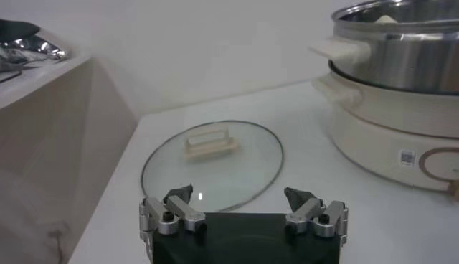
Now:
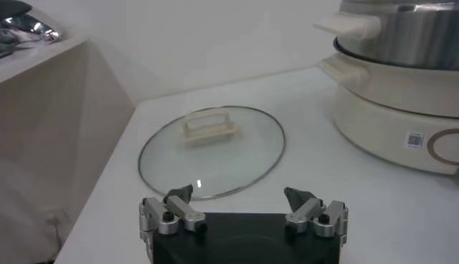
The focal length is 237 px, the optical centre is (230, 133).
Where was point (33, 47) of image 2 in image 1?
[40, 66]
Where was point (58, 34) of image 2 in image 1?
[64, 53]
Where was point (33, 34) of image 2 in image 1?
[40, 54]
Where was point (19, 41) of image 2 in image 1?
[27, 61]
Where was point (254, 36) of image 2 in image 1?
[253, 52]
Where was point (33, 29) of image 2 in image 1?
[40, 48]
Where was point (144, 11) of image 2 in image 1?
[147, 30]
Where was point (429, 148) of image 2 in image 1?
[421, 166]
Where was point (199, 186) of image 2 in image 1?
[200, 198]
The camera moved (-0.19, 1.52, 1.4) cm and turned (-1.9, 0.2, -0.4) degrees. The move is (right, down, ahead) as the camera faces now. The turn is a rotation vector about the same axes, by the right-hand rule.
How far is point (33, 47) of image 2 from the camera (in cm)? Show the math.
Same point in image 1: (40, 66)
Lens distortion: small
Without the rotation = (40, 66) rotated by (1.9, -0.2, 0.4) degrees = (37, 56)
Shift in y = 56 - 47 = 9 px, too small to triangulate
Depth: about 49.4 cm
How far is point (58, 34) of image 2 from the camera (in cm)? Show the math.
Same point in image 1: (64, 53)
Lens distortion: small
Without the rotation = (64, 53) rotated by (1.9, -0.2, 0.4) degrees = (61, 43)
Shift in y = 43 - 34 = 9 px, too small to triangulate
Depth: about 53.7 cm
